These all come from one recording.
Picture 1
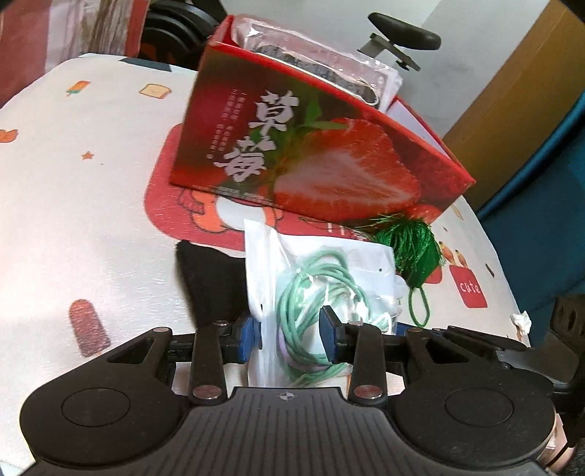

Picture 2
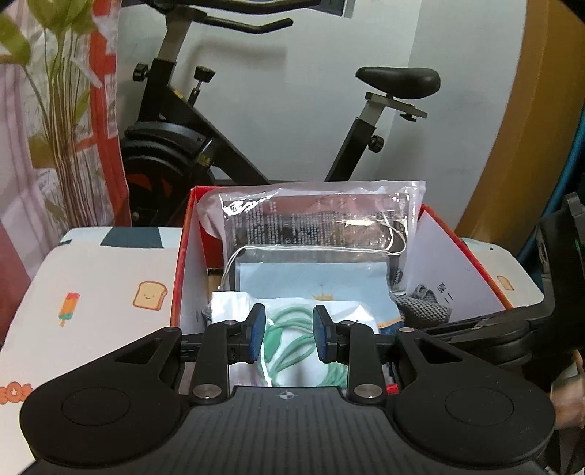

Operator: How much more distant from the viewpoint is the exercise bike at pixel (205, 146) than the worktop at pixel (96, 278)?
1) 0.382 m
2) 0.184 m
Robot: 1
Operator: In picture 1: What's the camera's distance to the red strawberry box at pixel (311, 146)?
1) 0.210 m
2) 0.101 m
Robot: 1
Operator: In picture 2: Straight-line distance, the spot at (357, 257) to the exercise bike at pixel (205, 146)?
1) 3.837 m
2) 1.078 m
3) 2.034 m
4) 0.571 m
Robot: 4
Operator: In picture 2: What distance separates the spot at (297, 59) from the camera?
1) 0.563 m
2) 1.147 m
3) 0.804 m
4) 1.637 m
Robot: 3
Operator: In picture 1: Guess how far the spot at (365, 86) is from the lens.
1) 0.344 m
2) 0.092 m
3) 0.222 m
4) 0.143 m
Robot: 1
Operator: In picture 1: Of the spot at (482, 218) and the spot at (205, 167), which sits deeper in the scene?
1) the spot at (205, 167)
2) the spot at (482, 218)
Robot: 2
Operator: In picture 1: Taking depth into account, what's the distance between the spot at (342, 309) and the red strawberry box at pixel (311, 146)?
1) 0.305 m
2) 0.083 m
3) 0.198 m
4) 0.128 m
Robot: 4
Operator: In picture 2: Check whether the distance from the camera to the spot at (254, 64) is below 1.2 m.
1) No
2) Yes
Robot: 2
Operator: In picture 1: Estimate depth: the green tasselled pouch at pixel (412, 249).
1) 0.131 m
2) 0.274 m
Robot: 2
